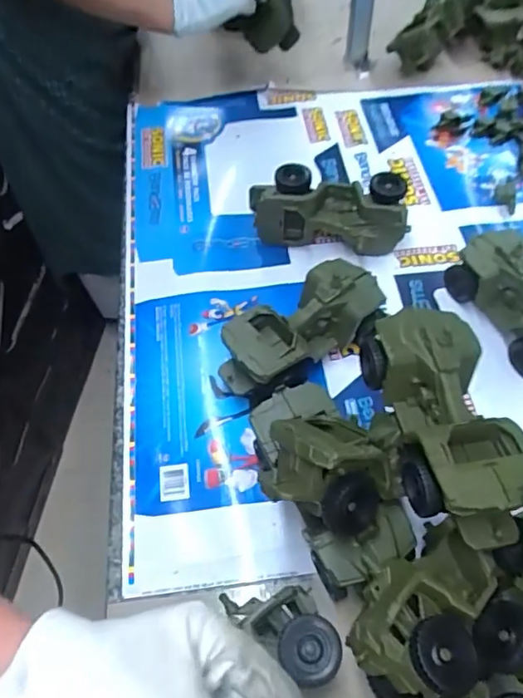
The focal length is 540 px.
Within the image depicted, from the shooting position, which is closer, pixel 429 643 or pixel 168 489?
pixel 429 643

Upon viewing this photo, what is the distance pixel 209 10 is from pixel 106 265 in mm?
596

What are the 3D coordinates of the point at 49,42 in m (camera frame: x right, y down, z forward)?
(-0.292, -0.421, 0.749)

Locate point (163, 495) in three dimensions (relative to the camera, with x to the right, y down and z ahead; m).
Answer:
(-0.095, 0.141, 0.523)

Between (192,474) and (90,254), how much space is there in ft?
2.503

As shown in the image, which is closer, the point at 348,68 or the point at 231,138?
the point at 231,138

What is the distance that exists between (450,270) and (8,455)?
0.887 meters

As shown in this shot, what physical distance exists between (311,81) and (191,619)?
0.847 meters

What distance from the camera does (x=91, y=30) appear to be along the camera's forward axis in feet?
2.472

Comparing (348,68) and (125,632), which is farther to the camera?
(348,68)

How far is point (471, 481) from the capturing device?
366 millimetres

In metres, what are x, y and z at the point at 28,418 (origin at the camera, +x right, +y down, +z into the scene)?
(-0.482, 0.144, 1.127)

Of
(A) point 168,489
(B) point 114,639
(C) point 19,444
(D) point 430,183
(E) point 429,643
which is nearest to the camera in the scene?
(B) point 114,639

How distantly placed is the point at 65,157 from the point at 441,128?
631 mm

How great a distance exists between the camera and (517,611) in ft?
1.233

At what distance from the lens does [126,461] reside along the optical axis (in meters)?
0.542

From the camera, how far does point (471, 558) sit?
0.418 metres

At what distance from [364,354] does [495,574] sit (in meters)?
0.198

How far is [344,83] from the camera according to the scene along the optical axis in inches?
34.37

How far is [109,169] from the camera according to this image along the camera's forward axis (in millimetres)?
984

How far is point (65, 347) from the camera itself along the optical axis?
4.009 feet

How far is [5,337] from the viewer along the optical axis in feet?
3.302

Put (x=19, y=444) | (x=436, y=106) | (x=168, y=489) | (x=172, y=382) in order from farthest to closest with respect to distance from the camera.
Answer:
(x=19, y=444)
(x=436, y=106)
(x=172, y=382)
(x=168, y=489)
